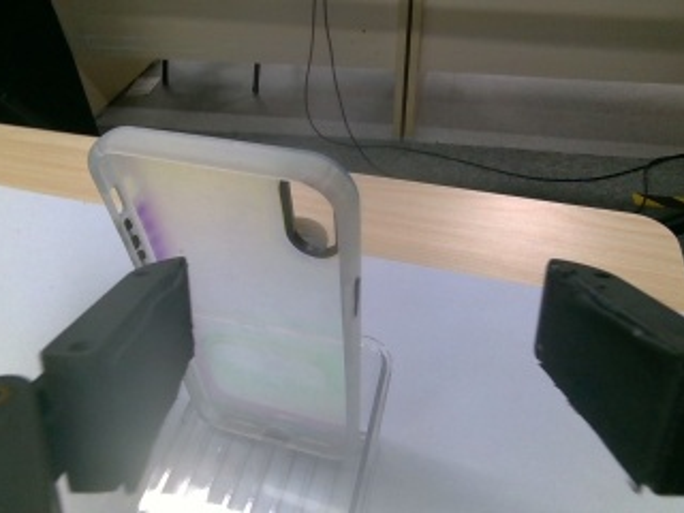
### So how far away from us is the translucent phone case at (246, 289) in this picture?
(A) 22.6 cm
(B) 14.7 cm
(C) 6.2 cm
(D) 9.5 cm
B

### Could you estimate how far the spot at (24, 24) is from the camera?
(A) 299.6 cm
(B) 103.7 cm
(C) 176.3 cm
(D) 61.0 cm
B

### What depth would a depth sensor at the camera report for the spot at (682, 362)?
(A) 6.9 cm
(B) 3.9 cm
A

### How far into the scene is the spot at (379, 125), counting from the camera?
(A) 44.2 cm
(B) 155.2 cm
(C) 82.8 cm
B

